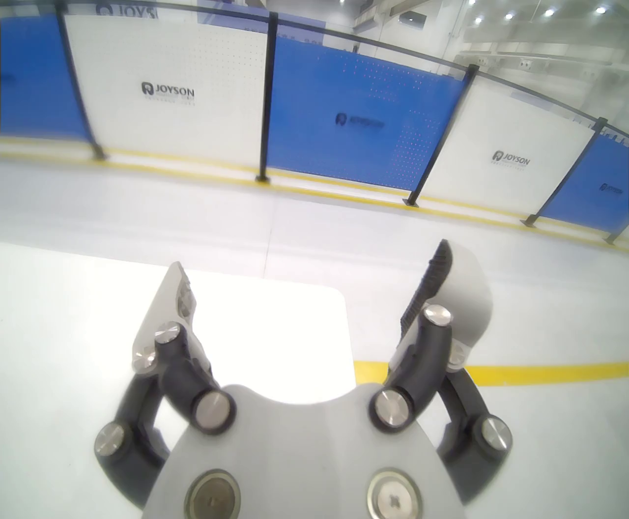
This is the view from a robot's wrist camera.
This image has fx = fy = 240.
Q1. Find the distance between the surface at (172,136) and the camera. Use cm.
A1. 190.8 cm.

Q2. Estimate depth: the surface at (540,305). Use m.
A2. The camera is 1.509 m from the surface at (540,305).

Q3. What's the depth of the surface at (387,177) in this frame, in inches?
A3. Around 85.4 in.

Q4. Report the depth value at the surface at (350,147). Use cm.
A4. That's 198.7 cm.

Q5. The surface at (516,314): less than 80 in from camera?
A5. Yes.

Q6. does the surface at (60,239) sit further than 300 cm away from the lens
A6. No.

